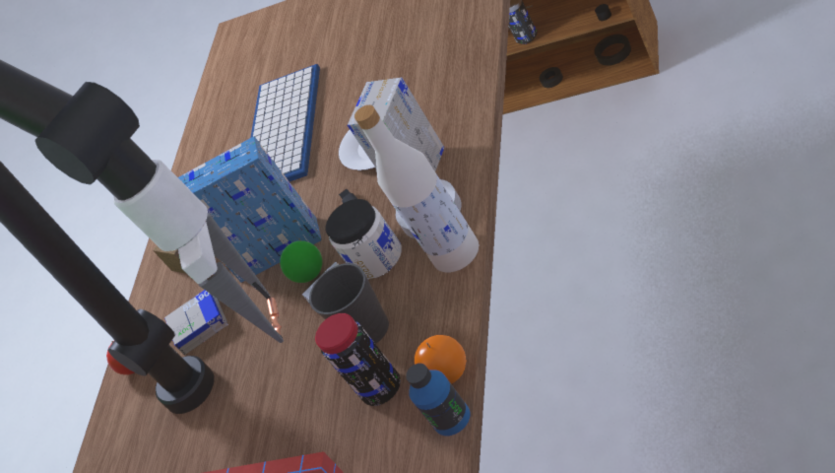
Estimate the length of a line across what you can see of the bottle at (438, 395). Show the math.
Physical span ≈ 5.1 cm
Endpoints: (420, 410), (452, 385)
Apparent span = √((452 - 420)² + (410 - 385)²) = 41 px
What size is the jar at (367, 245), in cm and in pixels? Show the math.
Physical span ≈ 12.4 cm
Endpoints: (338, 206), (387, 271)
Apparent span = √((387 - 338)² + (271 - 206)²) = 81 px
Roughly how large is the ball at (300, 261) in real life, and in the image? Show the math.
Physical span ≈ 6.5 cm
Endpoints: (300, 240), (300, 282)
Apparent span = 282 - 240 = 42 px
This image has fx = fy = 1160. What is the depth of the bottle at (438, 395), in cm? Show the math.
Distance from the camera = focal length × physical span / apparent span = 1160 × 5.1 / 41 = 144.3 cm
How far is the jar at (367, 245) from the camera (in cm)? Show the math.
Distance from the camera = focal length × physical span / apparent span = 1160 × 12.4 / 81 = 177.6 cm
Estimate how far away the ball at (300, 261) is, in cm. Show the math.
Distance from the camera = focal length × physical span / apparent span = 1160 × 6.5 / 42 = 179.5 cm
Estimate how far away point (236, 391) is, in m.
1.761
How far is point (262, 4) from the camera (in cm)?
422.5
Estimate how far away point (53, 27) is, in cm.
489.2
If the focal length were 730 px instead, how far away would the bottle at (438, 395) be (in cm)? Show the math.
Distance from the camera = focal length × physical span / apparent span = 730 × 5.1 / 41 = 90.8 cm
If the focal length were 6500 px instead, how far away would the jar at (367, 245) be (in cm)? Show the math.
Distance from the camera = focal length × physical span / apparent span = 6500 × 12.4 / 81 = 995.1 cm
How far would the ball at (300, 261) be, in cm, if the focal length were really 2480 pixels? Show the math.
Distance from the camera = focal length × physical span / apparent span = 2480 × 6.5 / 42 = 383.8 cm
